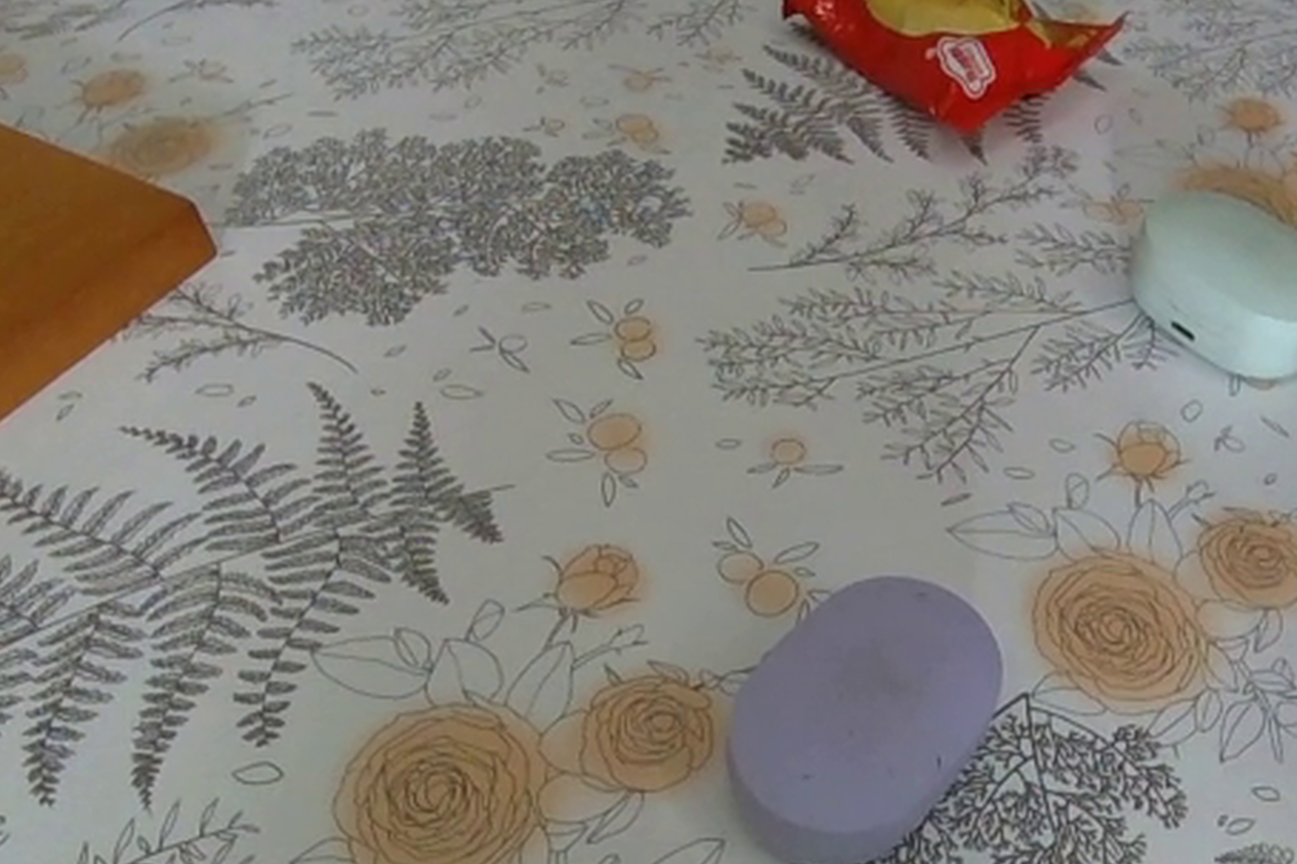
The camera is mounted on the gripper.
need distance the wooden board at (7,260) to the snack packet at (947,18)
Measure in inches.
10.9
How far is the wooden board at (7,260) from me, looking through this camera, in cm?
27.7
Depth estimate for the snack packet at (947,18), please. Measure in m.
0.356
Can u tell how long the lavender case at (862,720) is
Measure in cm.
6.1
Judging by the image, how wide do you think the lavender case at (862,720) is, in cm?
4.1
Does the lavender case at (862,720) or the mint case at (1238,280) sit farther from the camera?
mint case
